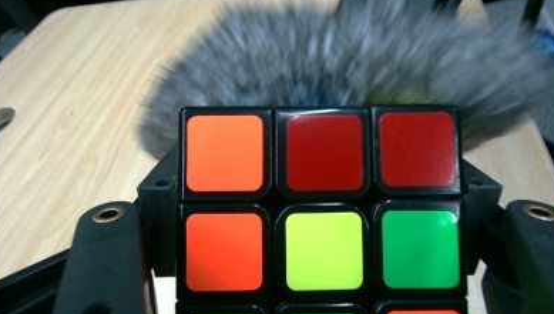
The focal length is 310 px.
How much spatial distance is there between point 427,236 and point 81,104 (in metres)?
0.37

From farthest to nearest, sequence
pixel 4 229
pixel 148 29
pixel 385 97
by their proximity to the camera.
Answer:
pixel 148 29
pixel 4 229
pixel 385 97

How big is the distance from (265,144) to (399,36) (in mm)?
48

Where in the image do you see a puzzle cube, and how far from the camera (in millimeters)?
[322, 216], 74 millimeters

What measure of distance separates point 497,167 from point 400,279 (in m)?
0.18

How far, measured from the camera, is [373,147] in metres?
0.07

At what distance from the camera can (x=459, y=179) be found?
73mm

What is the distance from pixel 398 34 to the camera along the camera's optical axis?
0.08 metres

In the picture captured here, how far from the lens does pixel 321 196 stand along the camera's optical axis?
0.07m

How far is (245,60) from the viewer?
0.10 m

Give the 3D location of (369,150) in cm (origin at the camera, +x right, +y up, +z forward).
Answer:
(2.2, 0.2, 7.4)

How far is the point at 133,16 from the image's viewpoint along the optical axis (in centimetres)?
44.0

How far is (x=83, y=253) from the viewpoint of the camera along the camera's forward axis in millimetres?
61

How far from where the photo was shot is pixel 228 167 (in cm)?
7.6

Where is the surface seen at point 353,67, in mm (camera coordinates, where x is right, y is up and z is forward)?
(22, 25, 87)

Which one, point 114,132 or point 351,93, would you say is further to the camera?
point 114,132

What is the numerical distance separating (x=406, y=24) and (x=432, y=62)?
1.7 cm

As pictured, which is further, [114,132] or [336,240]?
[114,132]
